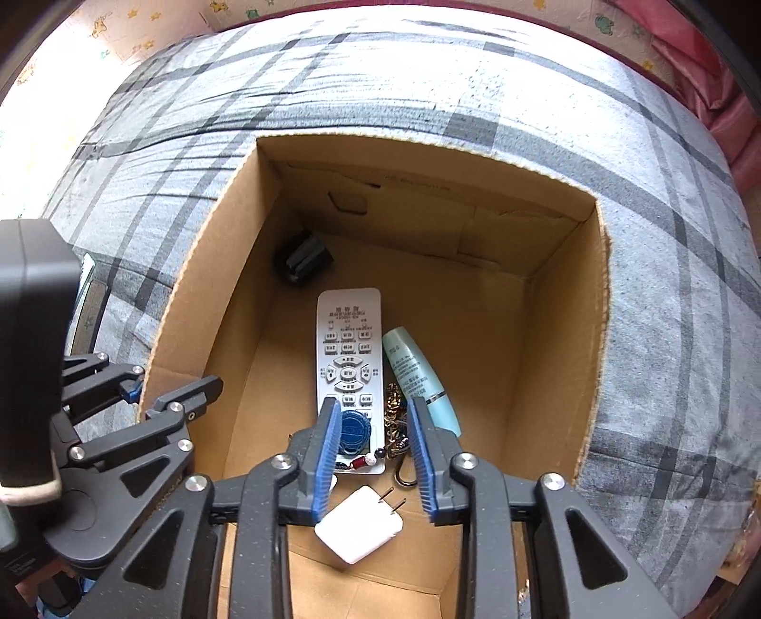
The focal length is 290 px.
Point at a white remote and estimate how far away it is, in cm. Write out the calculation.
Location: (350, 346)
Endpoints: (317, 377), (382, 375)
Span in the image = sqrt((382 - 317)**2 + (377 - 375)**2) = 65 px
Actual span ~ 4.6 cm
Distance from the camera = focal length * actual span / span in the image = 290 * 4.6 / 65 = 20.5 cm
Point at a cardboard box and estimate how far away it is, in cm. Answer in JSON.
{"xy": [482, 254], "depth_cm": 21.3}
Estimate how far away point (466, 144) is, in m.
0.258
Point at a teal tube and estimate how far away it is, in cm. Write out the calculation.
Location: (416, 377)
Endpoints: (405, 395), (436, 376)
Span in the image = sqrt((436 - 405)**2 + (395 - 376)**2) = 36 px
Actual span ~ 2.5 cm
Distance from the camera = focal length * actual span / span in the image = 290 * 2.5 / 36 = 20.1 cm
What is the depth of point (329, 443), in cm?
9.3
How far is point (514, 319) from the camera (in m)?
0.213
